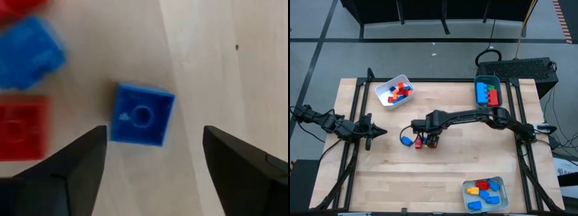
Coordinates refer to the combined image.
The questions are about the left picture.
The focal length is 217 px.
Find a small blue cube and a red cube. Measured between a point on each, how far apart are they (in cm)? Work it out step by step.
Small blue cube: pixel (142, 113), depth ≈ 13.2 cm
Red cube: pixel (11, 128), depth ≈ 11.6 cm
Gap across the image ≈ 7.2 cm
Depth gap = 13.2 − 11.6 = 1.6 cm
Total distance = √(gap across the image² + depth gap²) = √(7.2² + 1.6²) = 7.4 cm
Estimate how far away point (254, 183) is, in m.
0.07
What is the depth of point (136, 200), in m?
0.17
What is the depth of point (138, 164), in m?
0.16
